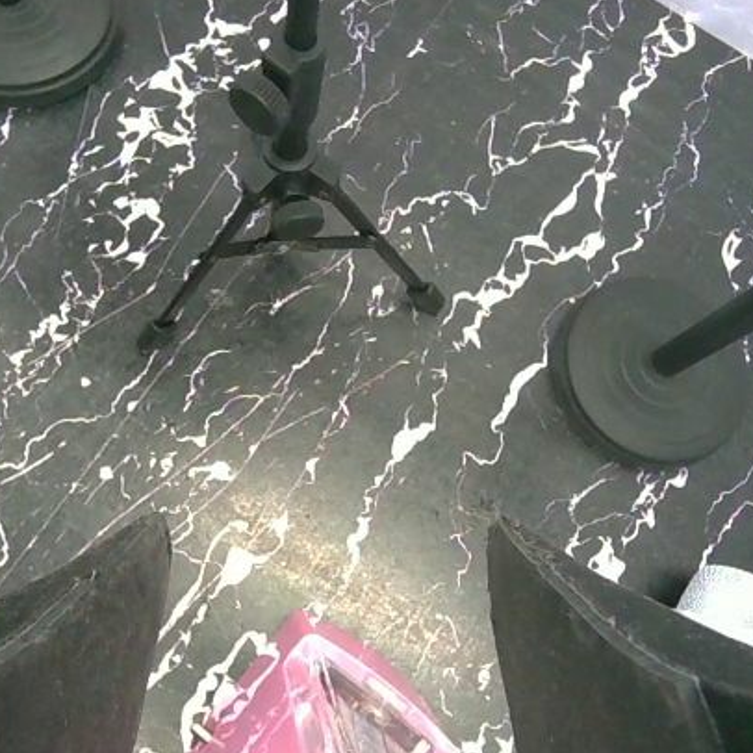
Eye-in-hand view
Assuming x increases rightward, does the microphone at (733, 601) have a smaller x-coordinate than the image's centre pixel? No.
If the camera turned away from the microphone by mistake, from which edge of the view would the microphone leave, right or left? Right.
